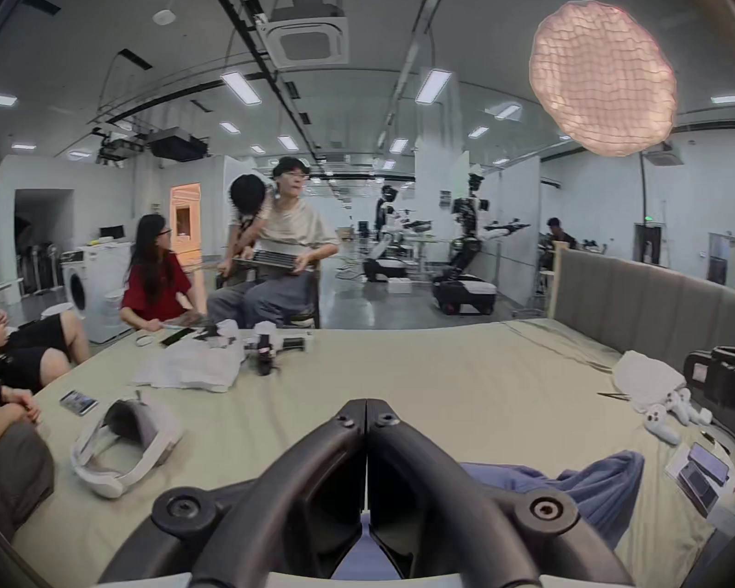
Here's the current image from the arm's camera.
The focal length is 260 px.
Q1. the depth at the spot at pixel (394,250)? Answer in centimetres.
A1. 450.8cm

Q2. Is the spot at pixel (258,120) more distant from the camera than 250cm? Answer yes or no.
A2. yes

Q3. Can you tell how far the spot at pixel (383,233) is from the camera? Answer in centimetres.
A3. 419.2cm

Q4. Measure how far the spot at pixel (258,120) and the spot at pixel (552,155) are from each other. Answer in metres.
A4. 8.675m

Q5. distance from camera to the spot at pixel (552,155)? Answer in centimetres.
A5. 592.4cm

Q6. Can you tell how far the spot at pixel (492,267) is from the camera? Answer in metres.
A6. 3.552m

